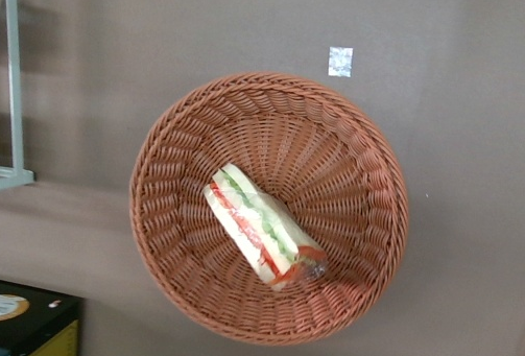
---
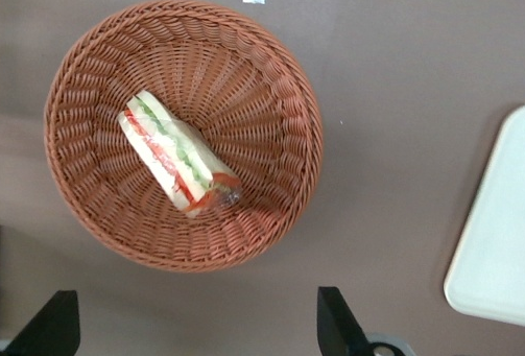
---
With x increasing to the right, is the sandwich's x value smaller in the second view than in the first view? yes
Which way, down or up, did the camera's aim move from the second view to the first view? up
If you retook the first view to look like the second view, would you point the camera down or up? down
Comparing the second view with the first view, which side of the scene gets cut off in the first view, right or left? right
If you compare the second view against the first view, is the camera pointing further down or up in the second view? down
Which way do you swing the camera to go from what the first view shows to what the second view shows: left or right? right
